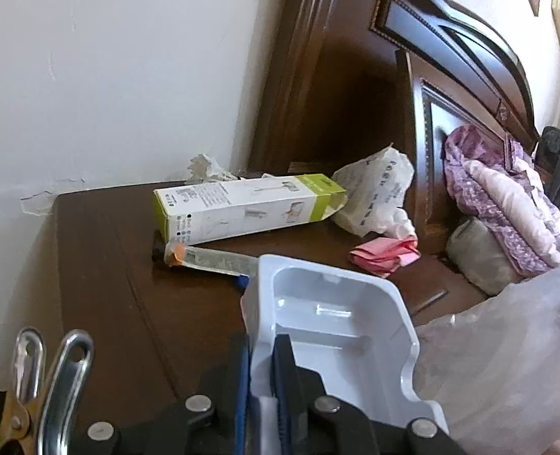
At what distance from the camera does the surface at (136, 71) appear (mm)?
327

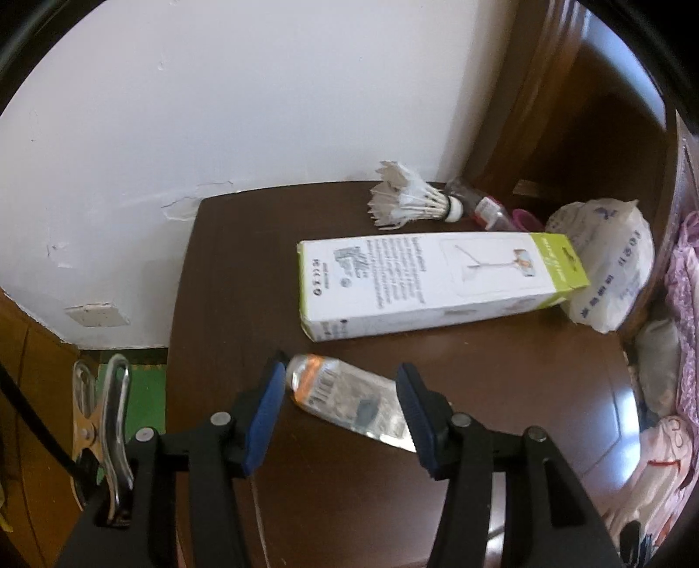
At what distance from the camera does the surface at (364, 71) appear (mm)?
159

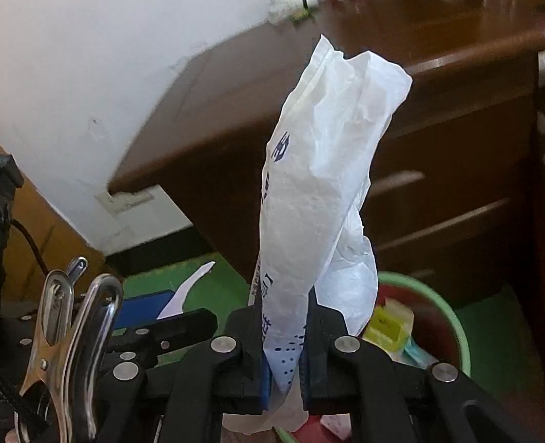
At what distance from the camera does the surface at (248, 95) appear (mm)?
245

